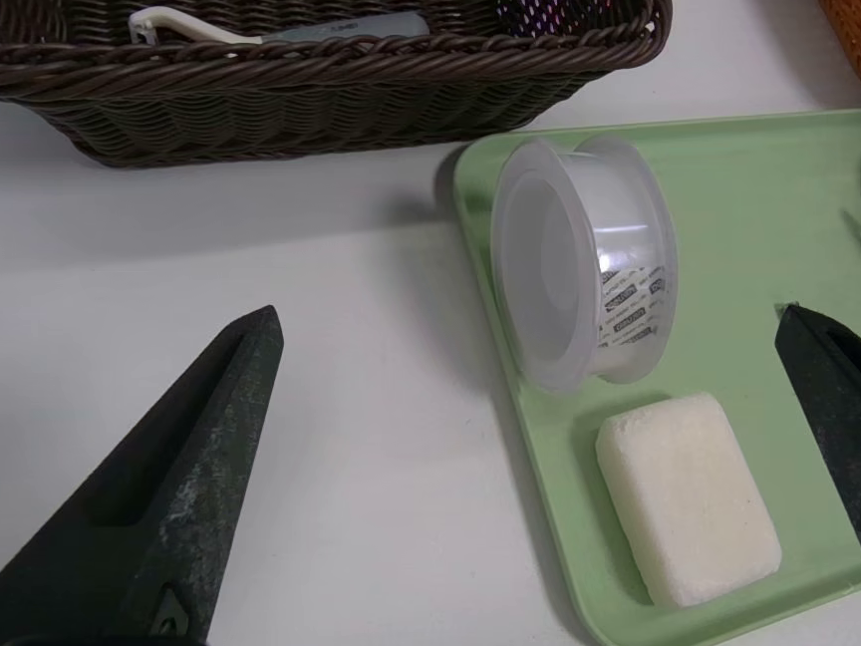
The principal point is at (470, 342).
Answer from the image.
Q1. Provide the 3D position vector of the white soap bar in the camera's frame, axes x forward, y left, z up, in m.
A1. 0.276, -0.093, -0.066

